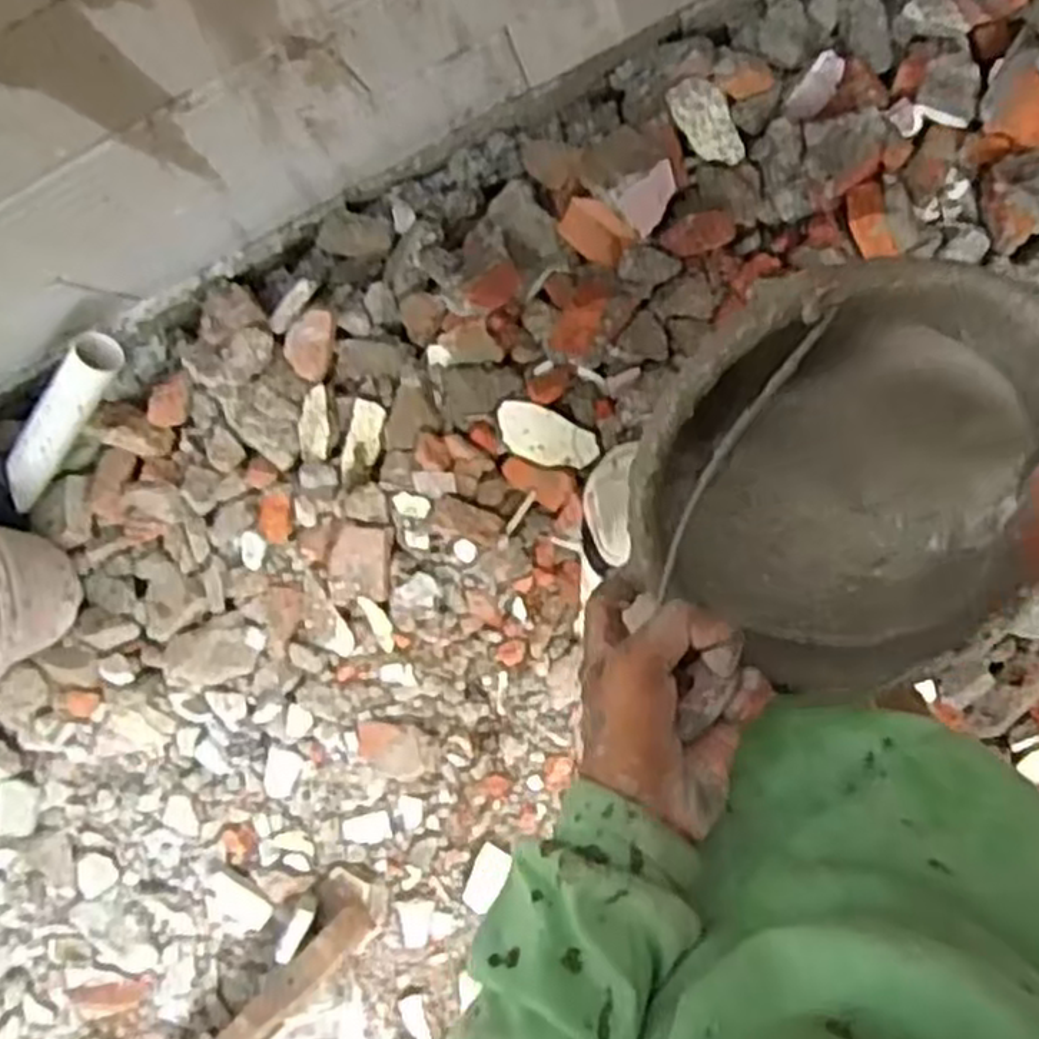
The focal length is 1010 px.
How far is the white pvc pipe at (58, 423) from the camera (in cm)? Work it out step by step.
Endpoints: (109, 335), (11, 497)
Real size ≈ 25.0 cm
Size in the image = √((109 − 11)² + (497 − 335)²) = 189 px
Distance from the camera = focal length × real size ÷ size in the image = 1010 × 25.0 ÷ 189 = 133.6 cm
